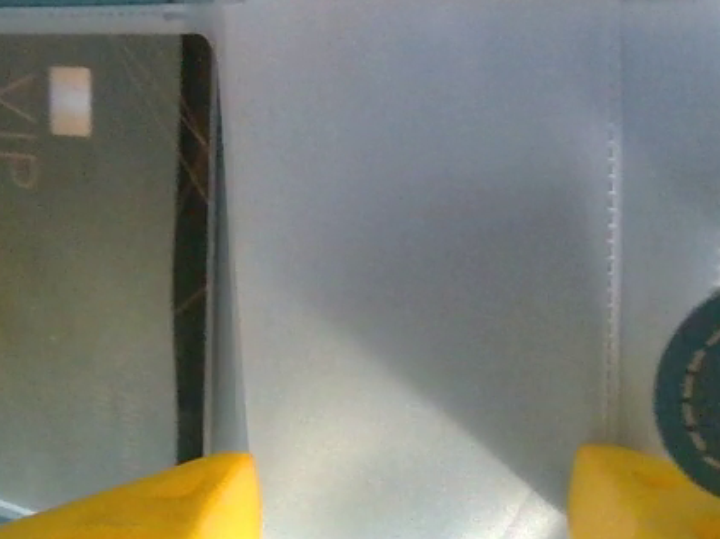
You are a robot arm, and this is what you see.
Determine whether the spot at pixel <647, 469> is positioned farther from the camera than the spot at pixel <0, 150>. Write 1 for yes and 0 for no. 0
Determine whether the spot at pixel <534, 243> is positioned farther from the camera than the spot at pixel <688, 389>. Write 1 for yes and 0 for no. 1
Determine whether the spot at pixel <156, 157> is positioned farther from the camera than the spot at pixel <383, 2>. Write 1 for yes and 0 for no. 1
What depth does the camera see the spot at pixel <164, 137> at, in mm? 105
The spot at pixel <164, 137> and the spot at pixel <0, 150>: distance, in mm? 36
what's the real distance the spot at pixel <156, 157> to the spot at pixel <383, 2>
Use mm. 44
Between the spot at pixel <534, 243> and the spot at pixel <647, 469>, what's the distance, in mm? 30
